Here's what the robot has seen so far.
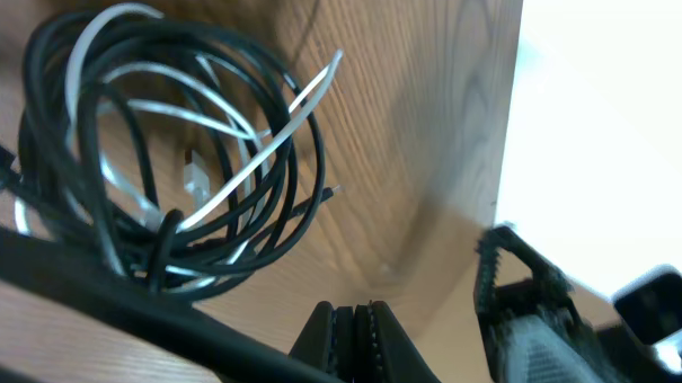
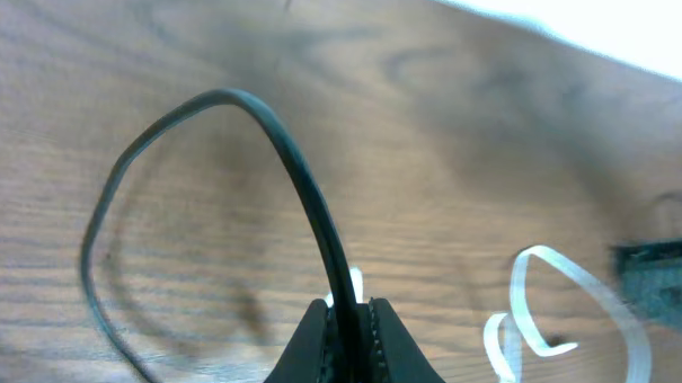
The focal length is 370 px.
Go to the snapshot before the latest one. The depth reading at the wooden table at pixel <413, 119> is 35.0 cm.
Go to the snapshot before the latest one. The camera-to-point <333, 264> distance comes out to 37.9 cm.
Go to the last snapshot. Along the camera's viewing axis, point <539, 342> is 32.6 cm out.
